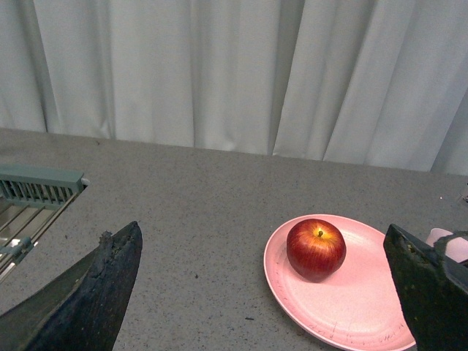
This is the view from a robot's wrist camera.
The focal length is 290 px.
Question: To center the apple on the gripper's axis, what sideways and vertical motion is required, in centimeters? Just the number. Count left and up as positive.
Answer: (-9.9, -19.8)

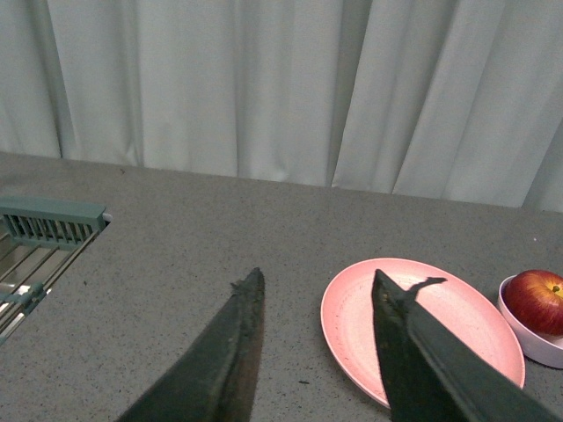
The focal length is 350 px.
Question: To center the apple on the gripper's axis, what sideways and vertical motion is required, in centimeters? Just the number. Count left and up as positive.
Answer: (-28.9, -21.9)

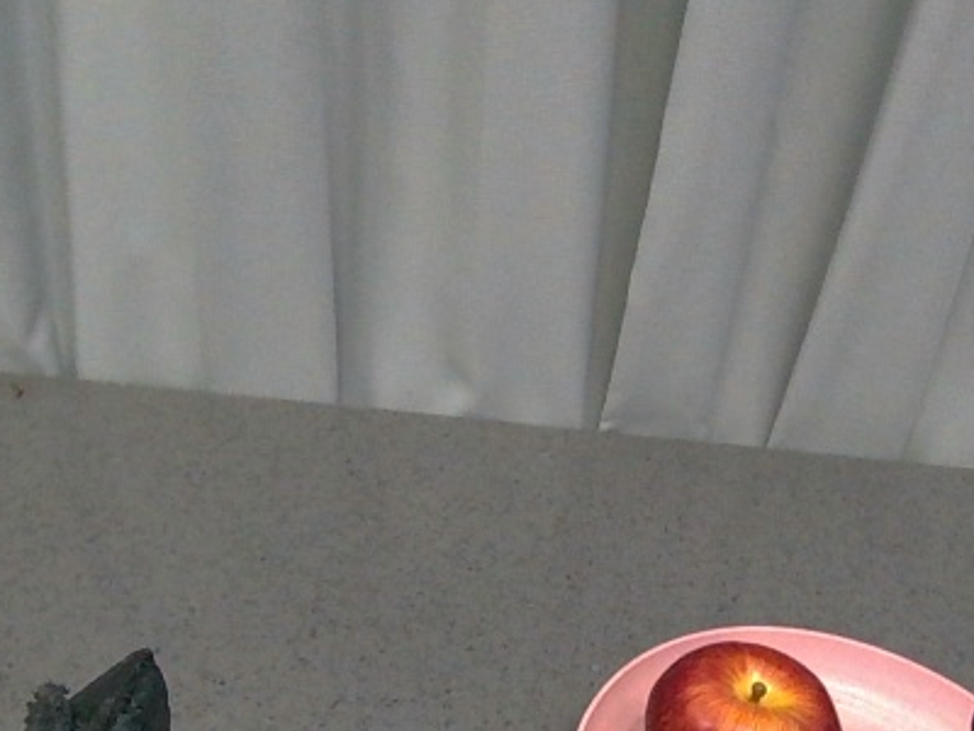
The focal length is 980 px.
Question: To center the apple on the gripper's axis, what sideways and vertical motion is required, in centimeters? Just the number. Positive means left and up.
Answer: (-9.7, -19.7)

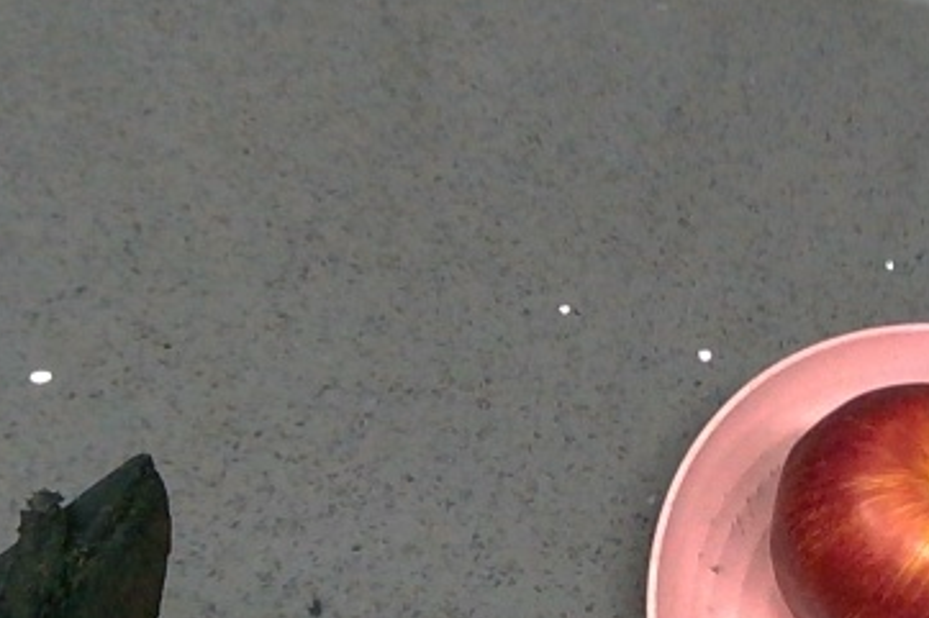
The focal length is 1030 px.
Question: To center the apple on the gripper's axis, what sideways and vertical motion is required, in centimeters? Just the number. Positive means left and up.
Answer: (-8.7, -10.5)

